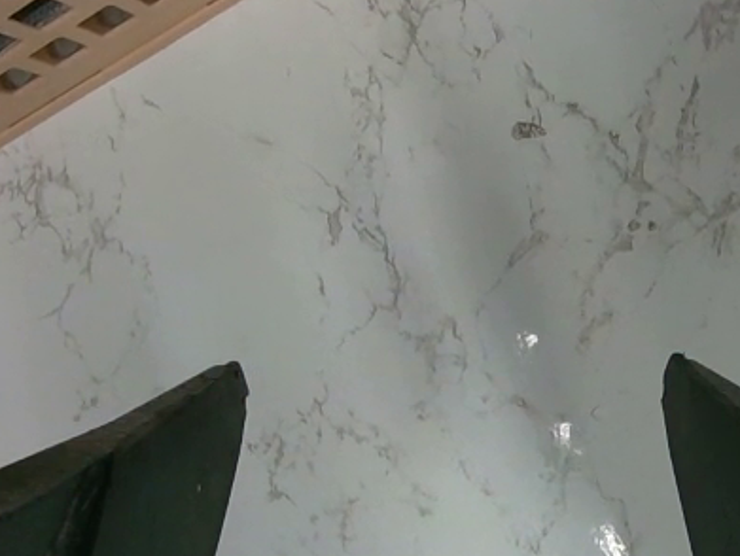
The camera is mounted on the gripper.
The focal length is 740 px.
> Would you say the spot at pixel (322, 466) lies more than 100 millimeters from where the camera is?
Yep
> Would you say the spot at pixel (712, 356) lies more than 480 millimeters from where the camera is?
Nope
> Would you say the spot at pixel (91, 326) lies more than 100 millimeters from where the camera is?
Yep
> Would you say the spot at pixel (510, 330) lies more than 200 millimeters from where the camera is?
Yep
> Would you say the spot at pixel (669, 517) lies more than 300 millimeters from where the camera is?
Nope
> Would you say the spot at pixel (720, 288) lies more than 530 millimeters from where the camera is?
Nope
